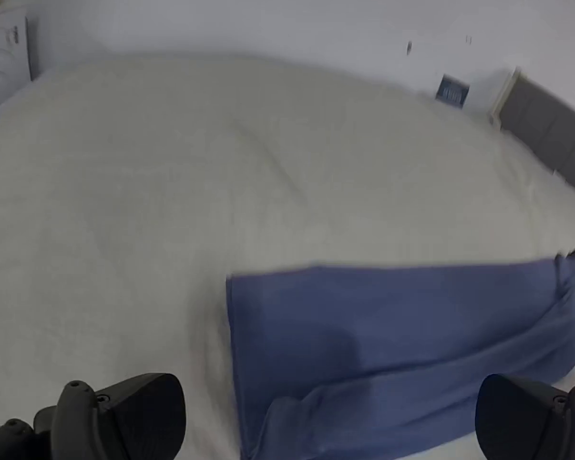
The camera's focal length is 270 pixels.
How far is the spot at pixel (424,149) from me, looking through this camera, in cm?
51.1

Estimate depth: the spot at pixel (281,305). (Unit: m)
0.227

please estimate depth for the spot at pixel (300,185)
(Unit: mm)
340

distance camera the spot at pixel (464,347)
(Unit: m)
0.220

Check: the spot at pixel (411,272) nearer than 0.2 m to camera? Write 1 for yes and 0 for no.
0

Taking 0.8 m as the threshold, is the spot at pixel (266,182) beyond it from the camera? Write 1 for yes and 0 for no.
0

